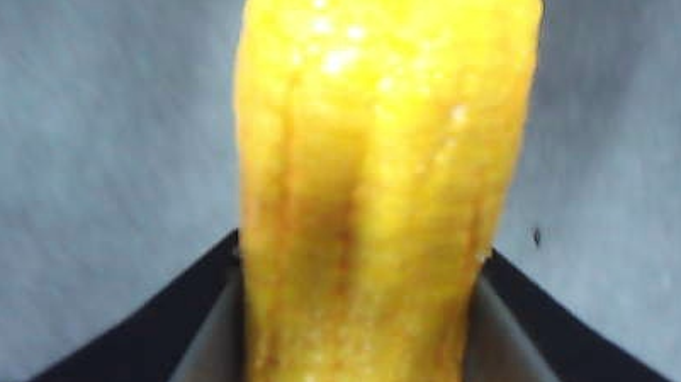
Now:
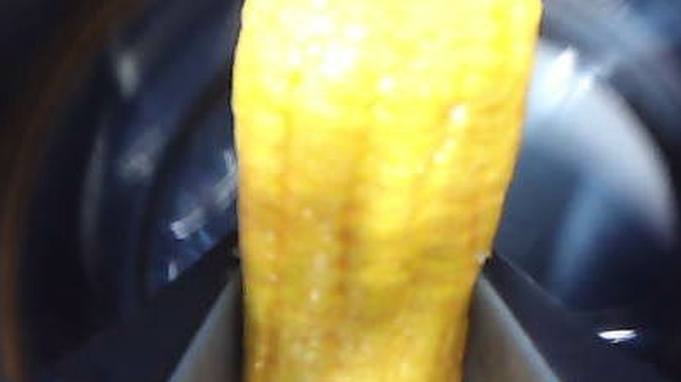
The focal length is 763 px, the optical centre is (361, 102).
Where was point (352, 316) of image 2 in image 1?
moved
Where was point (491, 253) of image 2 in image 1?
on the gripper
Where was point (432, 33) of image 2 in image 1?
moved
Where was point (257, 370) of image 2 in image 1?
moved
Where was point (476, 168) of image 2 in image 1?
moved
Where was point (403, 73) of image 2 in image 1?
moved
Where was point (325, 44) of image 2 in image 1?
moved
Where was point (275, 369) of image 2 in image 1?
moved
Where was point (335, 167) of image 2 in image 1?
moved
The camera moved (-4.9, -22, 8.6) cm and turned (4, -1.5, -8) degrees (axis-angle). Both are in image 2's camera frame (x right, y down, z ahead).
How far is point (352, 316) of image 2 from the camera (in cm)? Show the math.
Same point in image 1: it moved, so can't triangulate
Estimated depth ≈ 10.0 cm
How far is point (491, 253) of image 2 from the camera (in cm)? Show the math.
Same point in image 1: it moves with the camera, so can't triangulate
Estimated depth ≈ 11.5 cm
